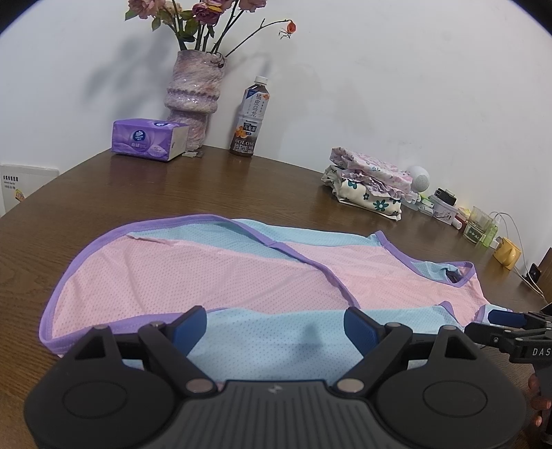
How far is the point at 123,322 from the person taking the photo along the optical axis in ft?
0.498

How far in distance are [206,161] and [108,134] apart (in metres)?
0.395

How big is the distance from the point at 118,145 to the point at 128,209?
24.5 cm

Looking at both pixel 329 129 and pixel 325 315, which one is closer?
pixel 325 315

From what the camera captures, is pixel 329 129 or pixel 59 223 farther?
pixel 329 129

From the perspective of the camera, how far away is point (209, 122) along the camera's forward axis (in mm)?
627

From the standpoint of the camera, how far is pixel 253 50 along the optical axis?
529 millimetres

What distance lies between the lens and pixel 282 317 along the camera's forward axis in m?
0.197

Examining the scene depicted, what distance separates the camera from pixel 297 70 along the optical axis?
1.864 feet

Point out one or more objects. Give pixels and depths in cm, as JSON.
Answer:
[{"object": "brown table", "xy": [172, 193], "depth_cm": 34.3}, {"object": "vase", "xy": [194, 93], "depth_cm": 47.7}, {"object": "tissue box", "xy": [148, 137], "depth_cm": 40.7}]

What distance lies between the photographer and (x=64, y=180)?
28.9 cm

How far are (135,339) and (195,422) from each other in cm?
5.0

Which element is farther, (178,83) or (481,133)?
(481,133)

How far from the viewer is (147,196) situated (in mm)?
317

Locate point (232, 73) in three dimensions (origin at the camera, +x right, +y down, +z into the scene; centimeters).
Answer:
(-11.7, -47.0, 55.9)

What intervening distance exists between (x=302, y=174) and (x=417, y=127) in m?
0.431

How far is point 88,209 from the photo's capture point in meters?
0.250

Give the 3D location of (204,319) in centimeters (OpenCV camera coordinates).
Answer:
(-3.8, 3.6, 12.9)
